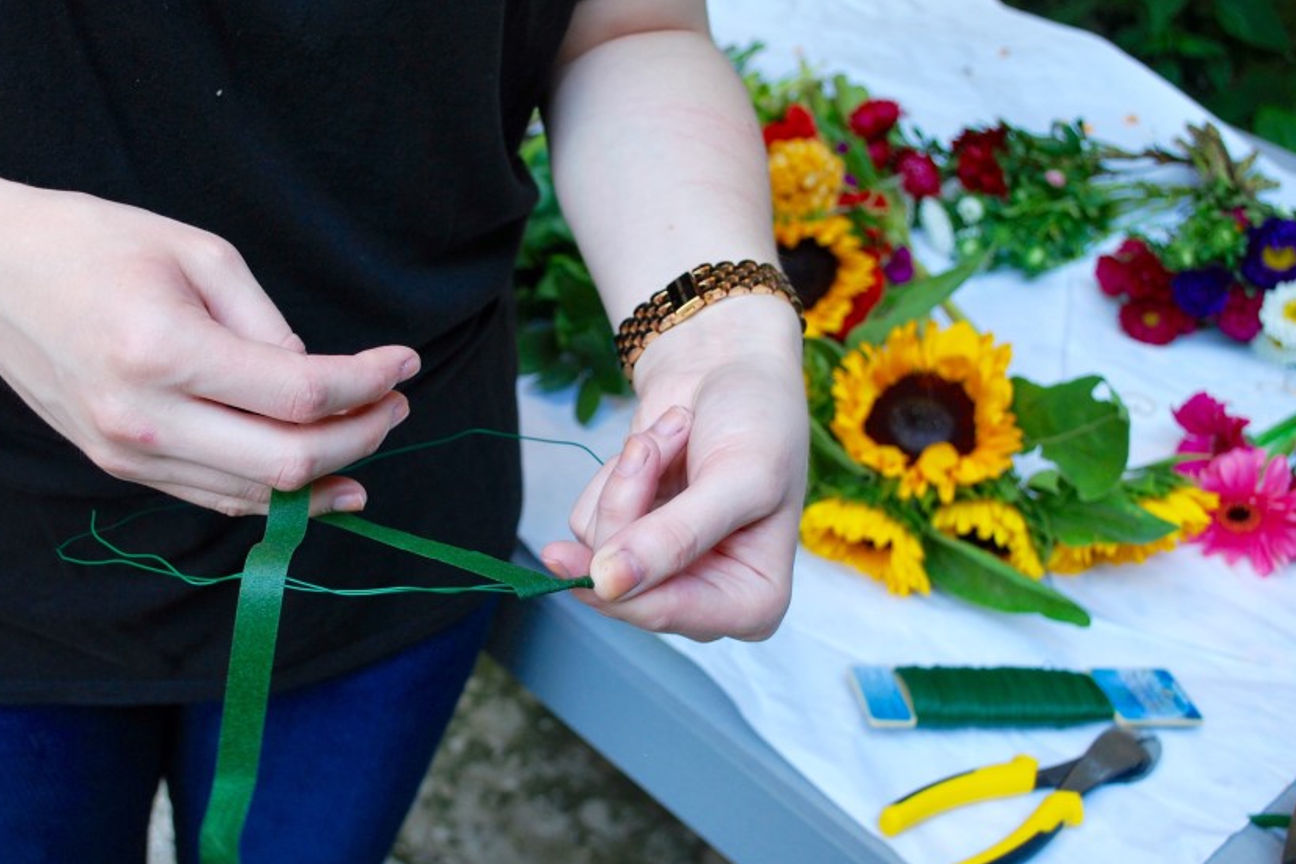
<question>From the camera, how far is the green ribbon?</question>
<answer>About 0.700 meters.</answer>
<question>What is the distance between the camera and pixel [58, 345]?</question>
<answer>About 0.629 meters.</answer>
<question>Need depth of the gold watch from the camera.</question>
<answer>About 0.773 meters.</answer>
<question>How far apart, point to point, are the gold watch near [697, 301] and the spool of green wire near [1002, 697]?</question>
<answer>About 0.336 meters.</answer>
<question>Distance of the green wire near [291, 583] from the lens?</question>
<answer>About 0.753 meters.</answer>
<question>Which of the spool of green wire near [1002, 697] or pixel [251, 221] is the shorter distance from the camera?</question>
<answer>Pixel [251, 221].</answer>
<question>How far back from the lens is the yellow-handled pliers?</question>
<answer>About 0.955 meters.</answer>
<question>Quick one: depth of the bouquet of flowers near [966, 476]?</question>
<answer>About 1.042 meters.</answer>
